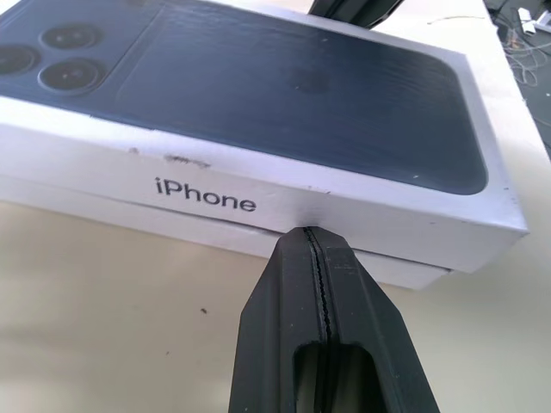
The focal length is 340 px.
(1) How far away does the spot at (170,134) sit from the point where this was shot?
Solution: 87 millimetres.
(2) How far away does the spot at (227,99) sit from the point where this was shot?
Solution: 98 millimetres.
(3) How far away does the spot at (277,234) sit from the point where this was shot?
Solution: 107 millimetres.
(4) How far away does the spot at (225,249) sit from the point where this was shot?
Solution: 127 millimetres.
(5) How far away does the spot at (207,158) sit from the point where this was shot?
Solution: 84 millimetres.
